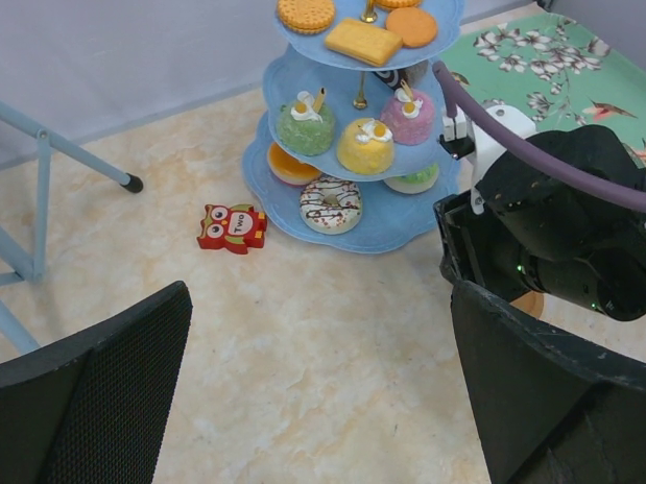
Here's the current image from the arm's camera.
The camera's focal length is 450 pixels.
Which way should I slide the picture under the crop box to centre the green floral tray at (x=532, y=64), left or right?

Left

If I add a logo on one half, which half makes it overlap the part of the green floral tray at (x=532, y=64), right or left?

Right

